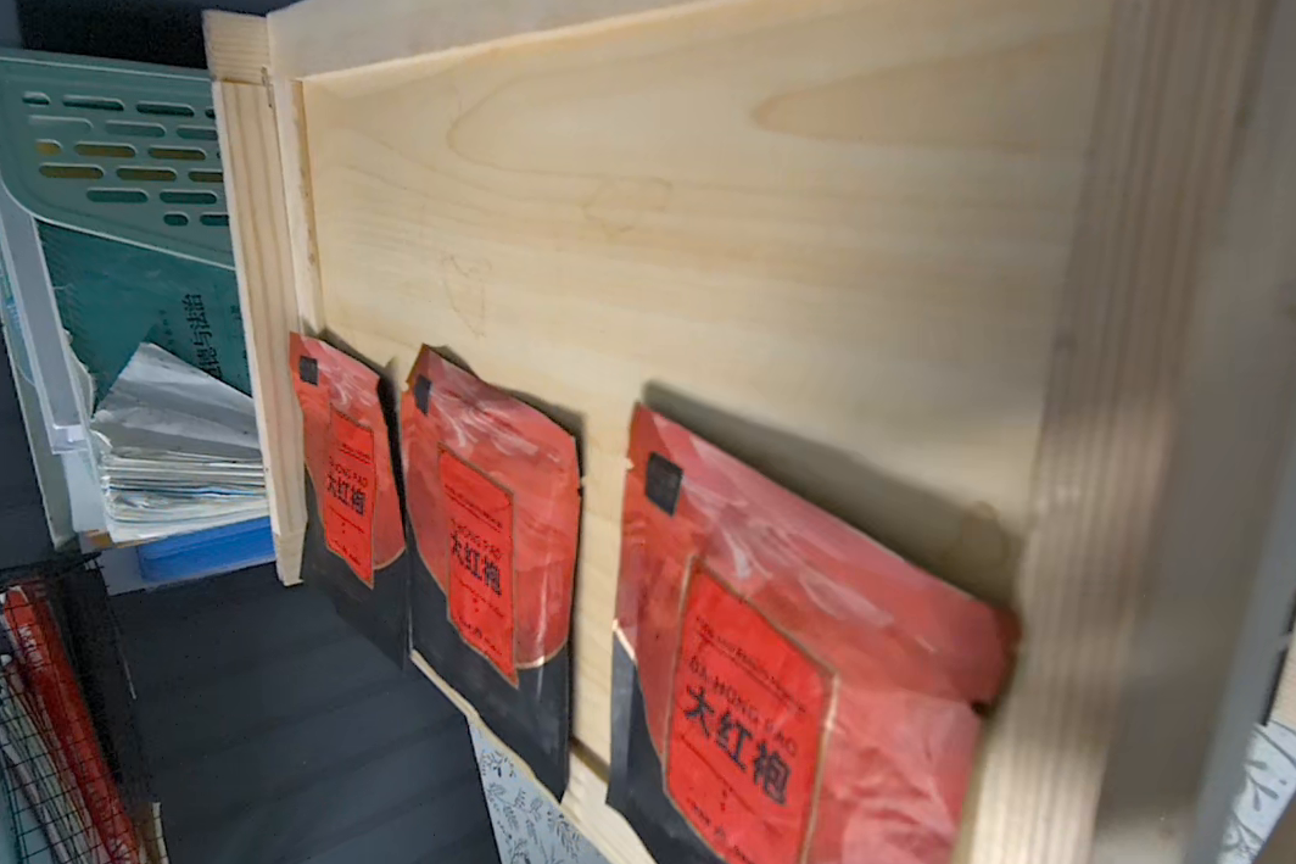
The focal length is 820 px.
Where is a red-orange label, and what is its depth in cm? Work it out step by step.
Pixel: (479, 501)
Opposite edges: (474, 469), (488, 658)
Size in pixels = sqrt((488 - 474)^2 + (658 - 469)^2) = 190 px
Real size ≈ 4.8 cm
Depth = focal length * real size / size in pixels = 820 * 4.8 / 190 = 20.7 cm
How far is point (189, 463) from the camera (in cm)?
41.3
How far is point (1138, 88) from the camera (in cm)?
7.8
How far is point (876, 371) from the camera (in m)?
0.110
